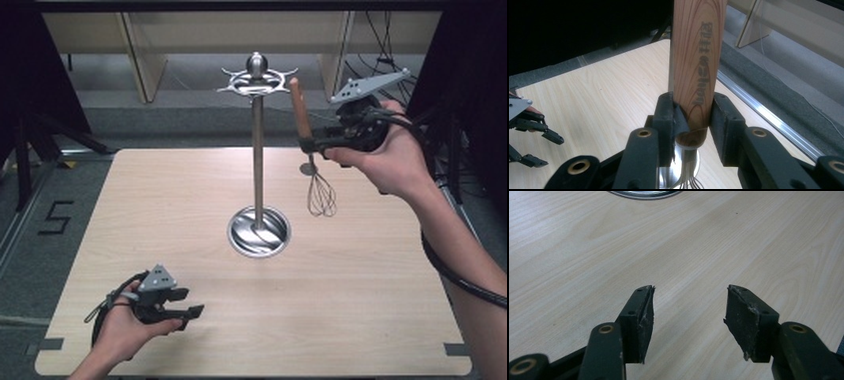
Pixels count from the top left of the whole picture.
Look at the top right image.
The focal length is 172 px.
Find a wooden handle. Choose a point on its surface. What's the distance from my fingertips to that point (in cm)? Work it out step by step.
Where the fingertips would meet: pixel (690, 104), depth ≈ 11.2 cm
Wooden handle: pixel (699, 51), depth ≈ 7.9 cm
Forward = object depth - fingertip depth = 7.9 - 11.2 = -3.3 cm
Right of the fingertips ≈ 0.2 cm
Down from the fingertips ≈ -2.7 cm
Straight-line distance = √(forward² + right² + down²) = √((-3.3)² + 0.2² + (-2.7)²) = 4.3 cm
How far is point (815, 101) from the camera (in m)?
1.332
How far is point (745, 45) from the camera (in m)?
1.743
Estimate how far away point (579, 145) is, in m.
0.402
